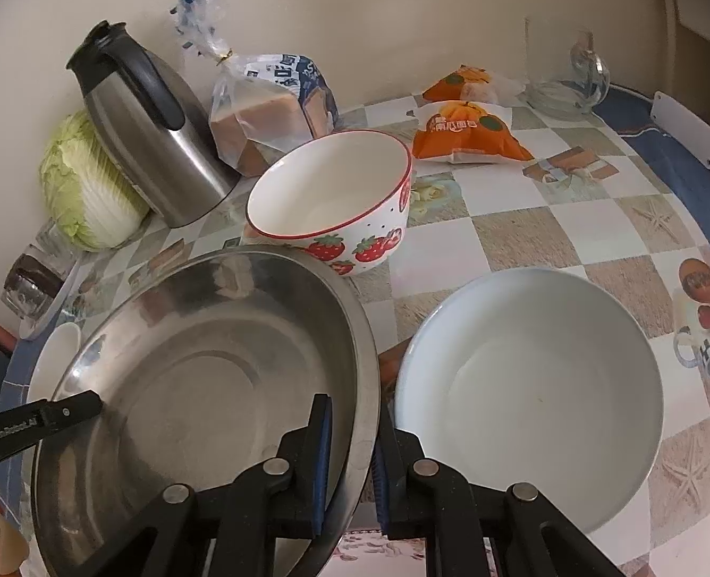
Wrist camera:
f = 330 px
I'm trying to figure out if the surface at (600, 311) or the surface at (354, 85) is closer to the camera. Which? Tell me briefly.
Going with the surface at (600, 311).
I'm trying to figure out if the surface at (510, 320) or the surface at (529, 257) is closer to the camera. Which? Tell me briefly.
Going with the surface at (510, 320).
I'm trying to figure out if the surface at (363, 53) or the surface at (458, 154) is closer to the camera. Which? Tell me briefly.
Going with the surface at (458, 154).
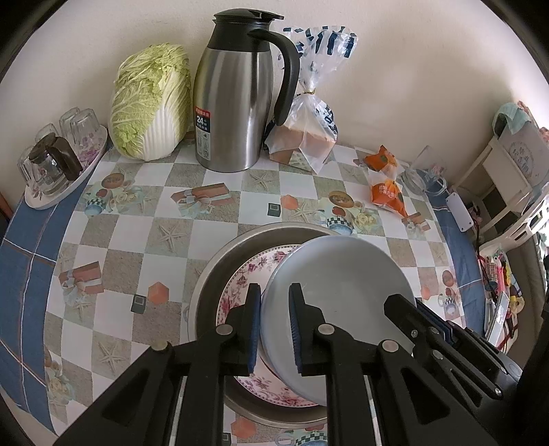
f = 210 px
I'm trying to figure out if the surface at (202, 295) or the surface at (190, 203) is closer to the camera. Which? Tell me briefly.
Going with the surface at (202, 295).
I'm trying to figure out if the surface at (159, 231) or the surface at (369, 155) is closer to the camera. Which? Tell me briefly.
Going with the surface at (159, 231).
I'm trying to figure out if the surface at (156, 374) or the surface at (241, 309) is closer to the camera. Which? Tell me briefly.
Going with the surface at (156, 374).
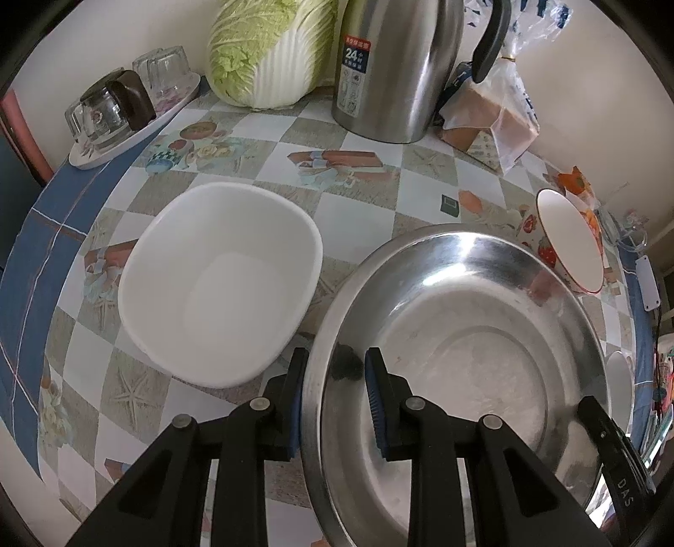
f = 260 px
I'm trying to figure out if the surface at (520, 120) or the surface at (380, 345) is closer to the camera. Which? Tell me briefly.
Going with the surface at (380, 345).
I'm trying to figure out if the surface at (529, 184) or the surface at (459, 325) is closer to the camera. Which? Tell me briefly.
Going with the surface at (459, 325).
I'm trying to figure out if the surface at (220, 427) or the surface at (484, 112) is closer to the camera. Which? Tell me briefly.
Going with the surface at (220, 427).
